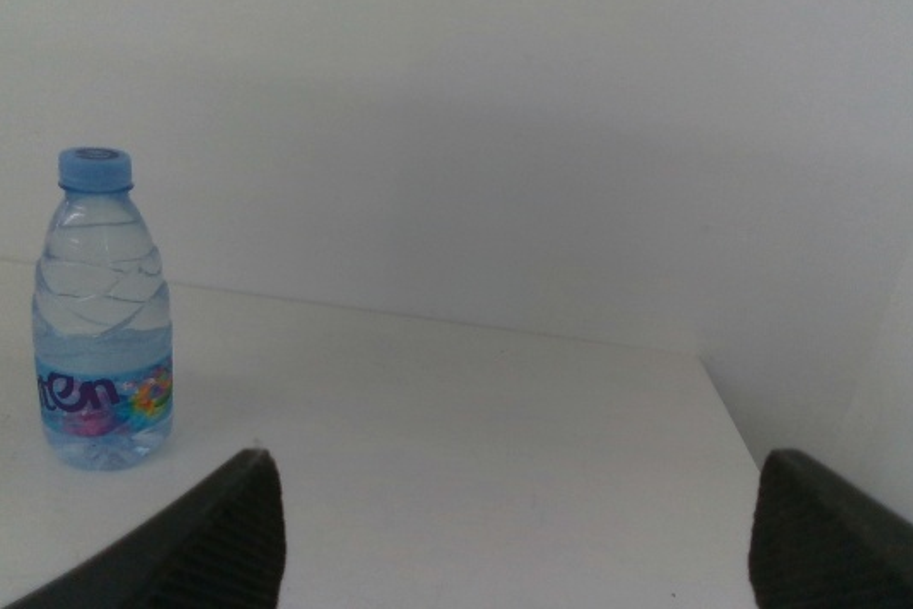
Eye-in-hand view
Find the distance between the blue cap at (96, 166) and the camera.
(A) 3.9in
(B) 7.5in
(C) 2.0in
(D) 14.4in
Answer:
D
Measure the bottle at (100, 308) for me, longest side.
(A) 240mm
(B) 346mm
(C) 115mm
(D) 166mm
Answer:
D
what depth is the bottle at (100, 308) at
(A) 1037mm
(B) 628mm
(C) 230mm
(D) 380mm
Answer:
D
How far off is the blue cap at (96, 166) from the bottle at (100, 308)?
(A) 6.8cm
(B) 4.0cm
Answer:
A
